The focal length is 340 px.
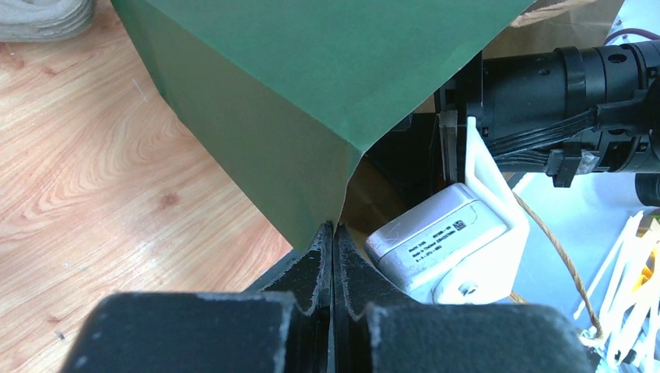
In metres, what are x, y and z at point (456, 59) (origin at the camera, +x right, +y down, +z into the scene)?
(0.039, -0.042, 0.109)

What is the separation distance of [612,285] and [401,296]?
71.9 cm

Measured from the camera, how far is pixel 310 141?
0.121m

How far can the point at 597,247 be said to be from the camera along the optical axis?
23.25 inches

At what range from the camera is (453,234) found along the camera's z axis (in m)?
0.109

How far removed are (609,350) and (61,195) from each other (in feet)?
2.637

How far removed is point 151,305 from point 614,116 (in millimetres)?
168

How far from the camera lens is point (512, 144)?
0.490 feet

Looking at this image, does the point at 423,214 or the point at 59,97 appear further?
the point at 59,97

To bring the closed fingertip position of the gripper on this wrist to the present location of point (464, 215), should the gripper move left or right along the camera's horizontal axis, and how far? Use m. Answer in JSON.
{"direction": "right", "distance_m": 0.044}

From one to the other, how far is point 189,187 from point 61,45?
6.22 inches

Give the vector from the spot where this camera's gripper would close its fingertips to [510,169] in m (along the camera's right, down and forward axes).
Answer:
(0.084, -0.027, 0.010)

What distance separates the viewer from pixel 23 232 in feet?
0.890

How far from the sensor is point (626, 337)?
1.911 ft

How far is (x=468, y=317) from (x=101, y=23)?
0.379 m

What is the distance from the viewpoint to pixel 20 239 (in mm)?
270

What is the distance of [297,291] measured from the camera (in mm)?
76

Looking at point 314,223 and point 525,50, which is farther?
point 525,50

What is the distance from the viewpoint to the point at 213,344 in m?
0.031

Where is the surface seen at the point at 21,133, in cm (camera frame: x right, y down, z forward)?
(-25.7, -4.6, 27.2)

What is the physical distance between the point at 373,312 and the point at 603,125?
5.79 inches

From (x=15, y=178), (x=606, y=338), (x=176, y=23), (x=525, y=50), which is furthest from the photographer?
(x=606, y=338)

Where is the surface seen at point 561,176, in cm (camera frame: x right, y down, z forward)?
(10.4, -0.6, 15.3)

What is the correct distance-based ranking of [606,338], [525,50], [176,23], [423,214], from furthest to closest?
[606,338] > [525,50] > [176,23] > [423,214]

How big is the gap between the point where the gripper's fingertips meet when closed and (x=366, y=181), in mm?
79

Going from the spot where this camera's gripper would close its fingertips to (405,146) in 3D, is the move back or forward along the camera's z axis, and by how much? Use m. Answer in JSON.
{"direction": "forward", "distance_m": 0.076}
